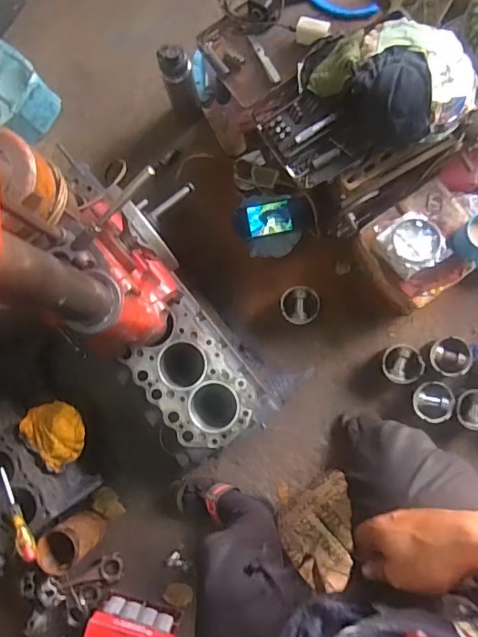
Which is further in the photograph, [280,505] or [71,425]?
[280,505]

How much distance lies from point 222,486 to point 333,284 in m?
0.582

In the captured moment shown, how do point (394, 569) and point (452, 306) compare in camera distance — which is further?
point (452, 306)

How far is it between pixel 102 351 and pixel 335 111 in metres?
0.810

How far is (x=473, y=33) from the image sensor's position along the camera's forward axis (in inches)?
43.31

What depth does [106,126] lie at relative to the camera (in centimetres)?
138.7

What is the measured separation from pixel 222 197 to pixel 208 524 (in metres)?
0.866

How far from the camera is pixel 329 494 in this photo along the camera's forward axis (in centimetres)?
113.2

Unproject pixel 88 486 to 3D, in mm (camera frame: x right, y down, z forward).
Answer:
(-358, 401, 1164)

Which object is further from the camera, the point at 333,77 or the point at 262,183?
the point at 262,183

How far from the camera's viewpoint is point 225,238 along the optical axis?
139.3 centimetres

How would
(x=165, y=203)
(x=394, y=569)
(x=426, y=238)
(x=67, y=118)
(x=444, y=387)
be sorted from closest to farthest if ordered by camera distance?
(x=394, y=569)
(x=165, y=203)
(x=426, y=238)
(x=444, y=387)
(x=67, y=118)

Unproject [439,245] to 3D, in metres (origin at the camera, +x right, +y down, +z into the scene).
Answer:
(0.416, -0.151, 1.059)

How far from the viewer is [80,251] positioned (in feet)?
2.208

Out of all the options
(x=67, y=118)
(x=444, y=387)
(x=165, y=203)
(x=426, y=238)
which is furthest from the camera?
(x=67, y=118)

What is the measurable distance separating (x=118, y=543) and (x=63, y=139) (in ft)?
3.668

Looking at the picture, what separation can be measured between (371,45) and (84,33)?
2.985ft

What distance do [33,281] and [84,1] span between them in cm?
134.6

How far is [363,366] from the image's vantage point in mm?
1263

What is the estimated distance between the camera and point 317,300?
126.4 cm

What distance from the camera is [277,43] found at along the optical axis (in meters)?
1.013

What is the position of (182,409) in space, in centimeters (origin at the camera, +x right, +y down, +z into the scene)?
(-11.6, 18.5, 100.5)

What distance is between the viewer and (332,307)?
131.3 centimetres
